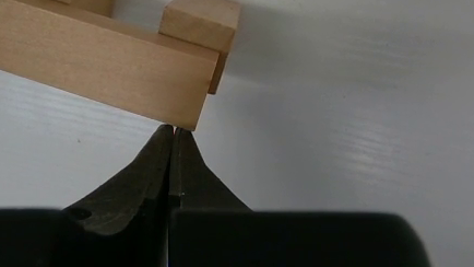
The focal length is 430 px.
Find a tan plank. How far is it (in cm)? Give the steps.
Pixel: (199, 18)
Opposite edges: (160, 25), (229, 49)
Span in the image = √((229 − 160)² + (49 − 25)²) = 73 px
True span ≈ 2.4 cm
Distance from the camera = focal length × true span / span in the image = 430 × 2.4 / 73 = 14.1 cm
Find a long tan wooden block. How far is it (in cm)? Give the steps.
Pixel: (63, 46)
Opposite edges: (80, 94), (105, 16)
Span in the image = √((105 − 80)² + (94 − 16)²) = 82 px
True span ≈ 2.6 cm
Distance from the camera = focal length × true span / span in the image = 430 × 2.6 / 82 = 13.6 cm
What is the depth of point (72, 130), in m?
0.215
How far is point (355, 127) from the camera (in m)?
0.193
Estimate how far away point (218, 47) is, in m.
0.139
